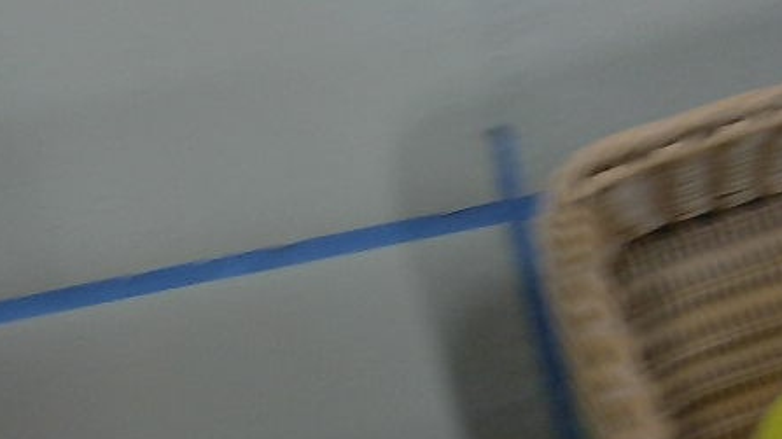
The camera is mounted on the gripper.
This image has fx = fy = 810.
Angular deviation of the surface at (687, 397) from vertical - 84 degrees
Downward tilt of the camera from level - 83 degrees
